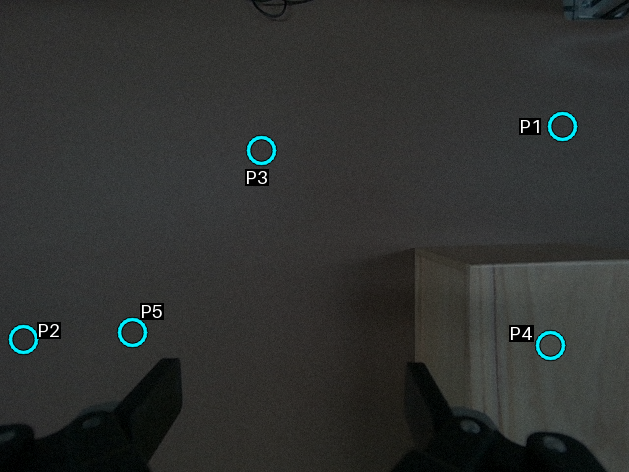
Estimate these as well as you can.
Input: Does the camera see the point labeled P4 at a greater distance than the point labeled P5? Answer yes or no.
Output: no
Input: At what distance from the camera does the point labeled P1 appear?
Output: 25.0in
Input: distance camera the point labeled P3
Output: 24.5in
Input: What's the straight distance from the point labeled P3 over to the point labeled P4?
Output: 19.1in
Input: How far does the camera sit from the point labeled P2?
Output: 24.7in
